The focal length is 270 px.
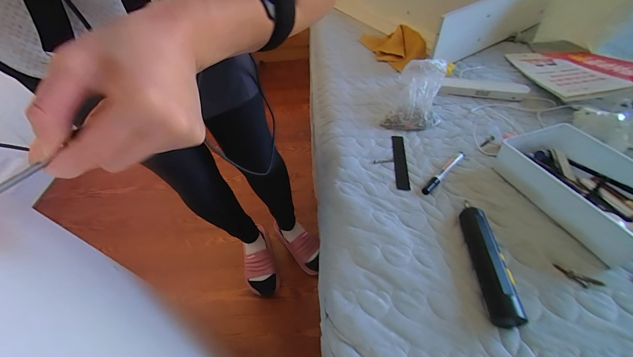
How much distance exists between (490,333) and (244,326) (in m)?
0.653

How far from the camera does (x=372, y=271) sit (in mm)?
371

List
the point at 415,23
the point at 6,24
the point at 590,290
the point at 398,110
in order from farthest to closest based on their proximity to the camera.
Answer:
the point at 415,23
the point at 398,110
the point at 590,290
the point at 6,24

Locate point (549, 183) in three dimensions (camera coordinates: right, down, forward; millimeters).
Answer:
(348, 8, 403)

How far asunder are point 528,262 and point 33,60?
0.688 meters

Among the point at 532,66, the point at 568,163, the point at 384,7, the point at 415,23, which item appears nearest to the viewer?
the point at 568,163

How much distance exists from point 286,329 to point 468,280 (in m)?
0.571

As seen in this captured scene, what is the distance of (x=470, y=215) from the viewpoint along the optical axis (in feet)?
1.323

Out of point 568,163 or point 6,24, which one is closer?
point 6,24

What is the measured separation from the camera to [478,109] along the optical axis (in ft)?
2.085

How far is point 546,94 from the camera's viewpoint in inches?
24.76

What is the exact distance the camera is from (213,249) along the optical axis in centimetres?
91.8

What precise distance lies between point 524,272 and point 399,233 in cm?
16.7

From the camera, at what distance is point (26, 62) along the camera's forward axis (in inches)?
12.79

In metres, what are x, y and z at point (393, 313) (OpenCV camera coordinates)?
(0.096, 0.168, 0.335)

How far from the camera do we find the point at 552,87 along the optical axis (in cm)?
61.8

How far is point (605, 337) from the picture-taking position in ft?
0.997

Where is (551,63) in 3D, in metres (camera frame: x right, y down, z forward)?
(0.603, -0.296, 0.695)

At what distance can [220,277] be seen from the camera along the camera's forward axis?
857 millimetres

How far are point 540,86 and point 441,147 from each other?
0.350 meters

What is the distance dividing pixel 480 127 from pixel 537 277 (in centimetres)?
32.1

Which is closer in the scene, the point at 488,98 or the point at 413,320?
the point at 413,320
